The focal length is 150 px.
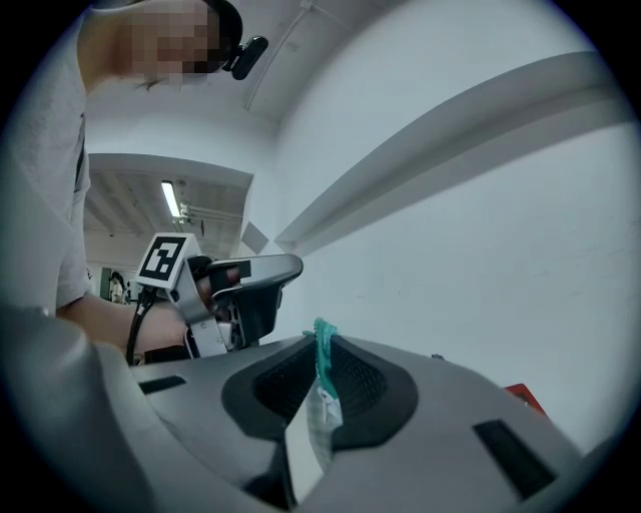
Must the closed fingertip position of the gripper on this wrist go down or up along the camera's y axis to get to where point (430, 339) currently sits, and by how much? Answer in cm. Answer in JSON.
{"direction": "down", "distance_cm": 18.8}

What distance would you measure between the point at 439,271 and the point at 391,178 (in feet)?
1.258

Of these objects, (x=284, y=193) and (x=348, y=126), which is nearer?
(x=348, y=126)

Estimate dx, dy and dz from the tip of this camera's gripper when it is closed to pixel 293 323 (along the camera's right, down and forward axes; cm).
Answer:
(-19.5, 38.1, 90.1)

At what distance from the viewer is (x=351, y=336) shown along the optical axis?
641 mm

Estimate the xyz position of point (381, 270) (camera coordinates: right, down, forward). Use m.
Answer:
(0.219, 0.035, 0.552)

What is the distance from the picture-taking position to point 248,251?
216.5 cm

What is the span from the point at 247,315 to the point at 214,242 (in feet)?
19.450

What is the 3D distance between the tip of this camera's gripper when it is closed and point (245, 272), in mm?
94

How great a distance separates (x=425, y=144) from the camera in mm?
363

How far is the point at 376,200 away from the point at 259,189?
3.113 ft

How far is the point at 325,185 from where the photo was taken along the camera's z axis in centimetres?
59.7

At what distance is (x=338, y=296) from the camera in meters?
0.732

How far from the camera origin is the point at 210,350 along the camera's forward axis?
116 mm

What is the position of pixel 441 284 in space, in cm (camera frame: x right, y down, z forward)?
(34.7, 6.8, 37.8)

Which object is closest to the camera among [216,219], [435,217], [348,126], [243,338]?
[243,338]

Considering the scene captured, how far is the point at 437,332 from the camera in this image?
0.368 meters

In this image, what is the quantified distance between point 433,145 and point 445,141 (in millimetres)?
44

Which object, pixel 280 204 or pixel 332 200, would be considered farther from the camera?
pixel 280 204

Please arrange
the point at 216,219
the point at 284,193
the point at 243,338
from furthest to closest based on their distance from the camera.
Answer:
the point at 216,219
the point at 284,193
the point at 243,338

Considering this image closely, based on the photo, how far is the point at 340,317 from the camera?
708mm

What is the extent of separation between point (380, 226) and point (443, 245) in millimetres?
244

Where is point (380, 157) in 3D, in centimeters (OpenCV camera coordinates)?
(19.1, -34.4, 43.3)

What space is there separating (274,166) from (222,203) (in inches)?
101.50

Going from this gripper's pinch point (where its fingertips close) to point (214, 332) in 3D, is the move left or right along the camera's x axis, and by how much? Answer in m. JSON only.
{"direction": "left", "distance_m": 0.099}

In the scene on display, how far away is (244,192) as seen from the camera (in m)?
2.776

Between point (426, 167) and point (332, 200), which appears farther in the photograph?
point (332, 200)
